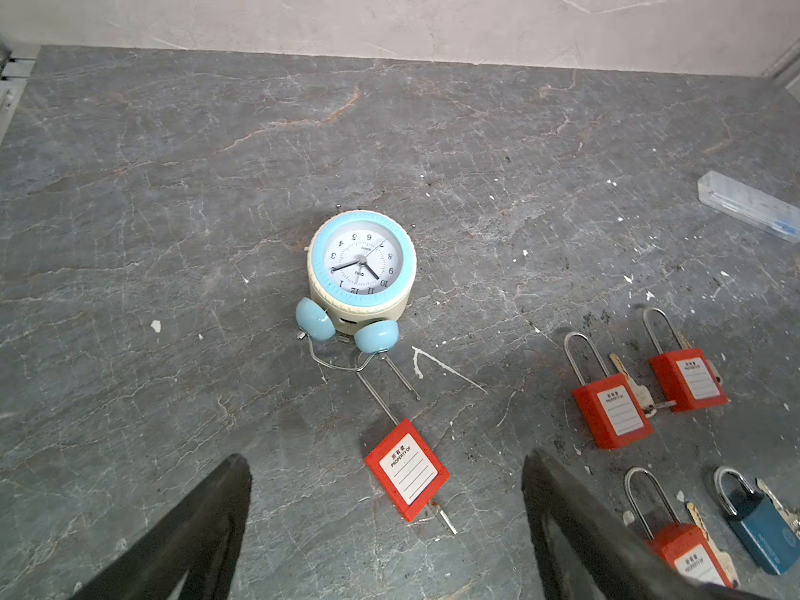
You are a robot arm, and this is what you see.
- Would choosing the key at pixel [444, 520] be an error if the request was for whichever of the key at pixel [444, 520] and the blue padlock at pixel [763, 530] is further right in the image?
(1) no
(2) yes
- (2)
- Assuming the lens faces south, is the blue padlock at pixel [763, 530] west or east of the red padlock at pixel [406, 470]?
(1) east
(2) west
- (2)
